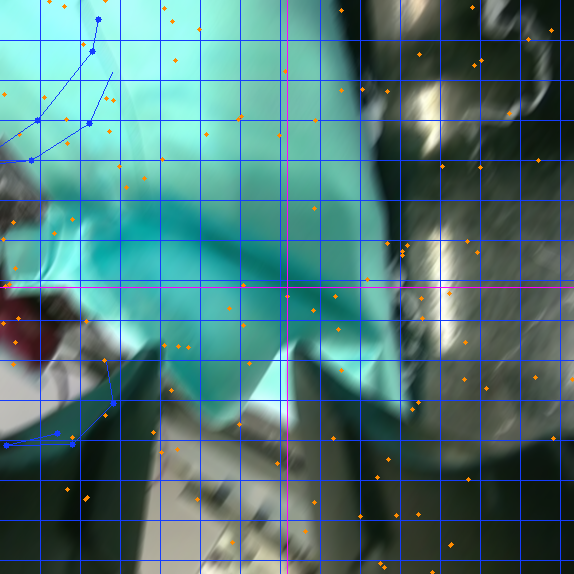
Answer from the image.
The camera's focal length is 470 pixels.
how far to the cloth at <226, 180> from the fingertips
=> 0.059m
